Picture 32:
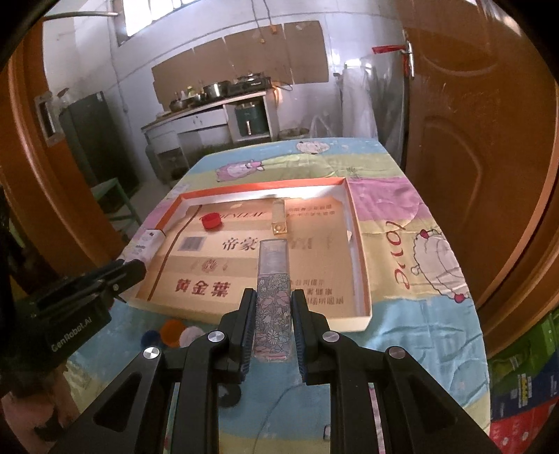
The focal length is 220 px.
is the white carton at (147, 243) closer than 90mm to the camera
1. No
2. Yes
1
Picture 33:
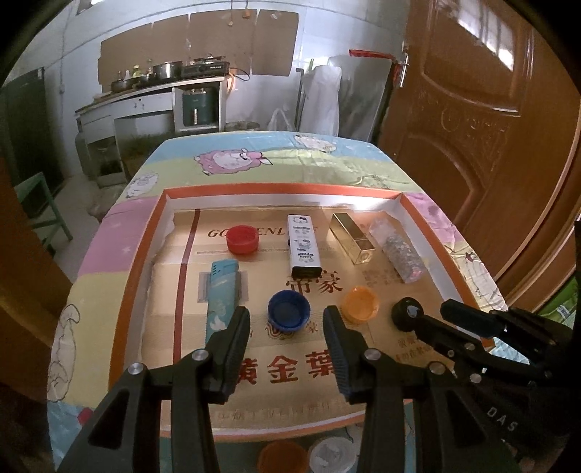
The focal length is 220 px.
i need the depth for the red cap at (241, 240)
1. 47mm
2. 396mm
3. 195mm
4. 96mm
3
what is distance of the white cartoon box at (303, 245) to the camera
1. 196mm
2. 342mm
1
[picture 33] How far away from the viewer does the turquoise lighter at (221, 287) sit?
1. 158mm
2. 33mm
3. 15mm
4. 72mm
1
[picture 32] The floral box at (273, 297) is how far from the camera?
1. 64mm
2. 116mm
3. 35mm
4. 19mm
2
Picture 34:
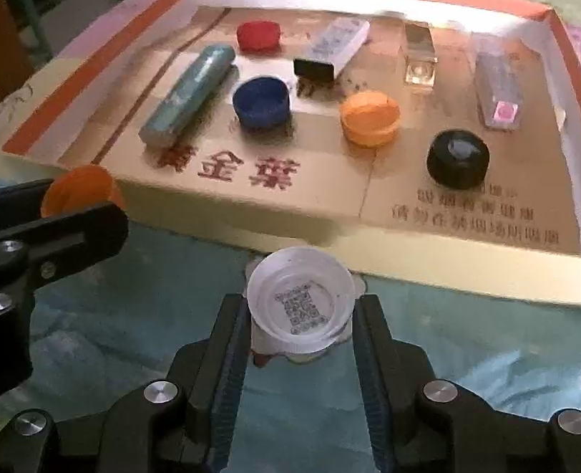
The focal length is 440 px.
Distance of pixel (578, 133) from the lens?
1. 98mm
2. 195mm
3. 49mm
2
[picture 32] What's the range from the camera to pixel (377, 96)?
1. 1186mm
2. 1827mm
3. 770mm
1
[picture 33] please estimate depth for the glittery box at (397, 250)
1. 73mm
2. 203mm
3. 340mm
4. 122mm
2
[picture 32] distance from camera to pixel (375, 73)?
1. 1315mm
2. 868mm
1
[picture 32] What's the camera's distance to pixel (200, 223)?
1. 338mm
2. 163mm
1
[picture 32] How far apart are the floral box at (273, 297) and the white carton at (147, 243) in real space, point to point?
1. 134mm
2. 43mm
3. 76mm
1
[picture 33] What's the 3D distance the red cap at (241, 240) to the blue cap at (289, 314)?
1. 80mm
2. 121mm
1
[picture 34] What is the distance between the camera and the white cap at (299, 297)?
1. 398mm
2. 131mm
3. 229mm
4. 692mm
2
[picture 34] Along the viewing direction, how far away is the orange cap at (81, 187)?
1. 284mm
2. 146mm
2
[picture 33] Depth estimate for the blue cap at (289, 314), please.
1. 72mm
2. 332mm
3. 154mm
3
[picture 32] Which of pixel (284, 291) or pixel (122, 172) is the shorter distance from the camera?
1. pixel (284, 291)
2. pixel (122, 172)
1
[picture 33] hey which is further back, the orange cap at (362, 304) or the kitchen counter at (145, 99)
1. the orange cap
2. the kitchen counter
2
